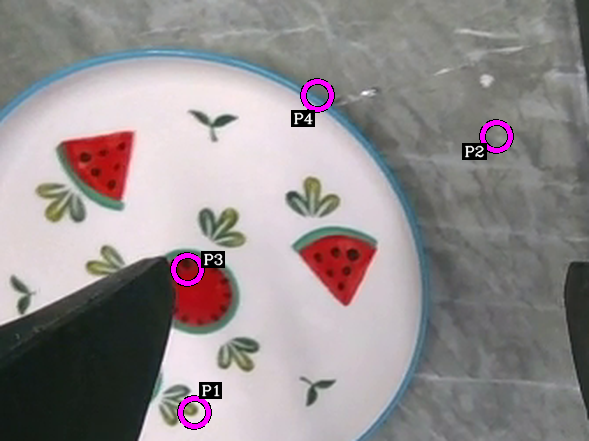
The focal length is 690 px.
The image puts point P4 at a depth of 268 mm.
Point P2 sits 277 mm from the camera.
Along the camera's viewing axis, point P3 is 315 mm out.
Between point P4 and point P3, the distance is 101 mm.
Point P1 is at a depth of 339 mm.
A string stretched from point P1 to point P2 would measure 190 mm.
